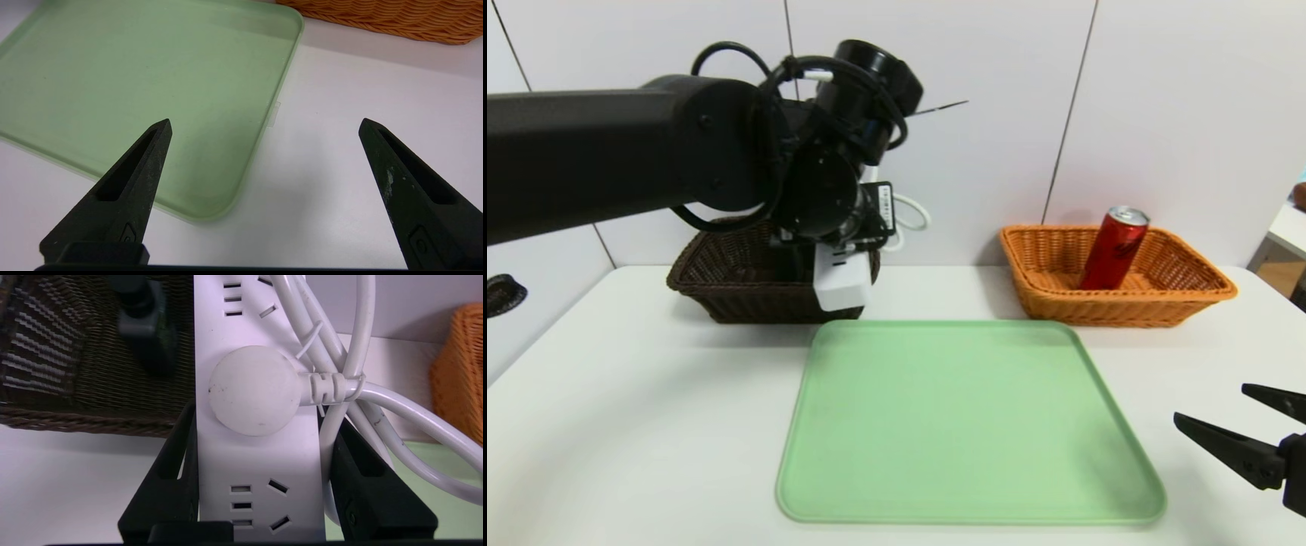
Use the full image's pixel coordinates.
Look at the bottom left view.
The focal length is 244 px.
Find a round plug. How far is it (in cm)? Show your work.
Position in the image: (253, 390)
Opposite edges: (268, 434), (292, 364)
Span in pixels = √((292 - 268)² + (434 - 364)²) = 74 px
Real span ≈ 2.7 cm
Distance = focal length × real span / span in pixels = 244 × 2.7 / 74 = 8.9 cm
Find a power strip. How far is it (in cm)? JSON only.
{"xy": [256, 456], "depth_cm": 10.1}
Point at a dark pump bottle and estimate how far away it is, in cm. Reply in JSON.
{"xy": [145, 323], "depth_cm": 23.7}
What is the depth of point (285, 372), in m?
0.086
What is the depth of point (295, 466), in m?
0.100
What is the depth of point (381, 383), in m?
0.360
